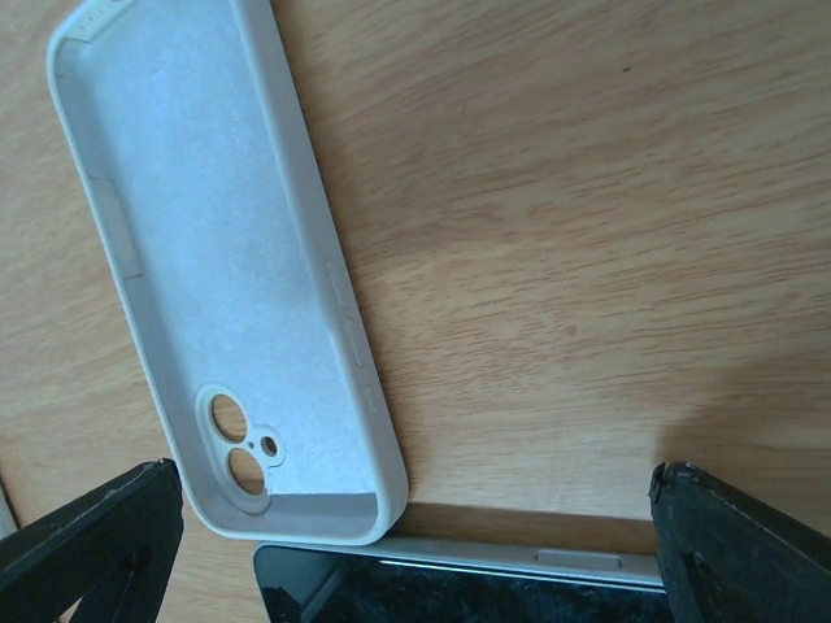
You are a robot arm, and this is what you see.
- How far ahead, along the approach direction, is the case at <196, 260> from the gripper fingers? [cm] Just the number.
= 6.1
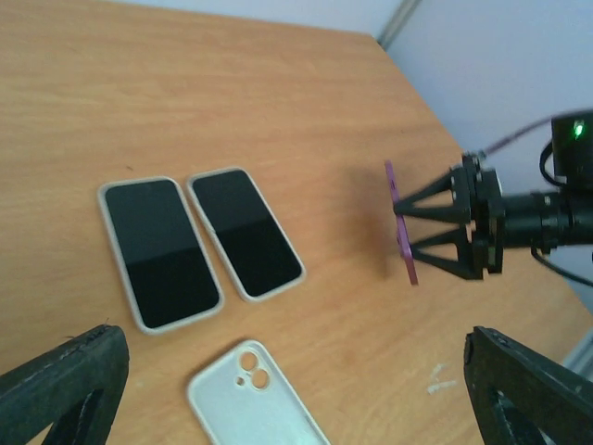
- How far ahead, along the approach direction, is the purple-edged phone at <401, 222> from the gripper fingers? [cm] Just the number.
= 27.8
